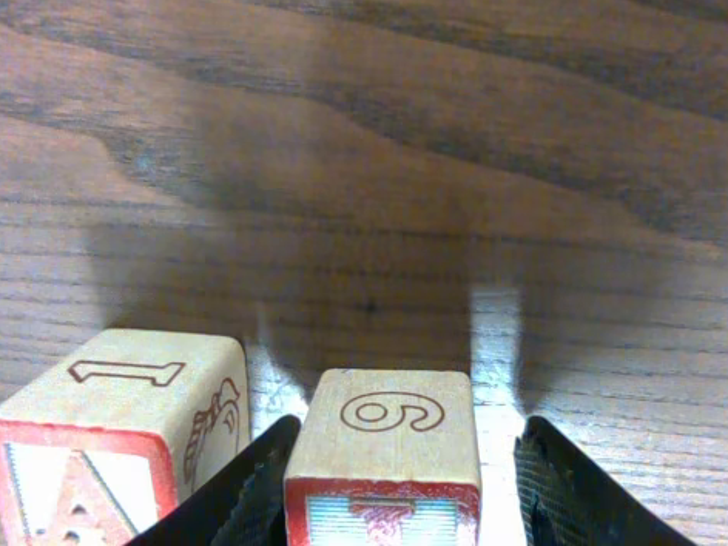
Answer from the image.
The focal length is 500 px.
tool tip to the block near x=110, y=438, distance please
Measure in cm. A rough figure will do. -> 5 centimetres, roughly.
